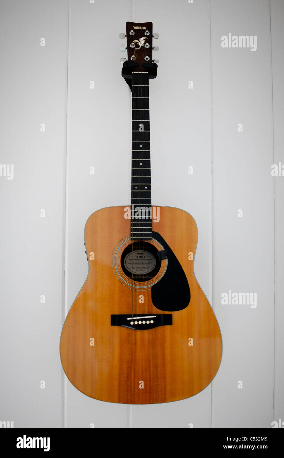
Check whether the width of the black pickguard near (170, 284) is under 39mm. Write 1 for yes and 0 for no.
0
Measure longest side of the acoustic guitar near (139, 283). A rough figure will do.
around 982mm
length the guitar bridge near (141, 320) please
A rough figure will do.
I'd guess 158mm.
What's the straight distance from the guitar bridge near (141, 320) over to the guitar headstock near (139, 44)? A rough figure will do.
Estimated: 754mm.
